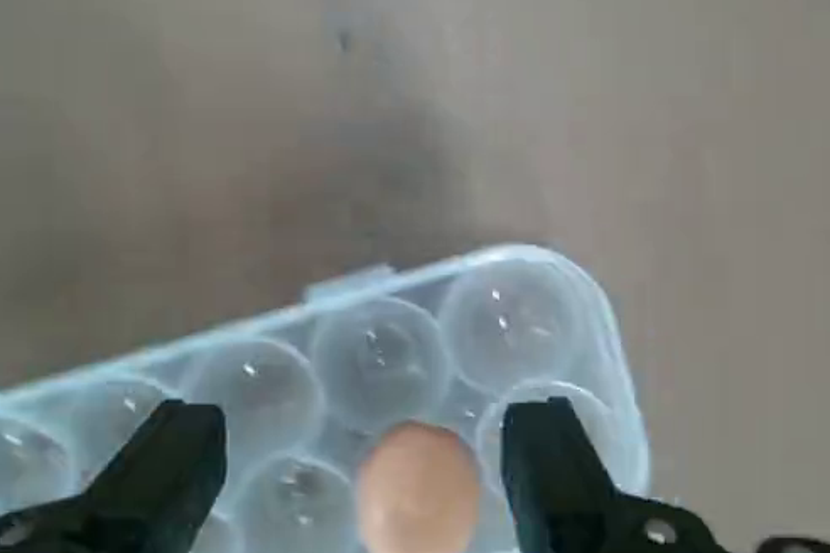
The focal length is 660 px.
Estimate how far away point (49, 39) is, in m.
0.240
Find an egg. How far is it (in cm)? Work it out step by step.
Location: (417, 479)
Endpoints: (358, 501), (478, 501)
Size in the image = 478 - 358 = 120 px
Actual size ≈ 4.1 cm
Distance from the camera = focal length * actual size / size in the image = 660 * 4.1 / 120 = 22.5 cm
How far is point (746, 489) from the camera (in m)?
0.264
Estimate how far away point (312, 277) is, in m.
0.252
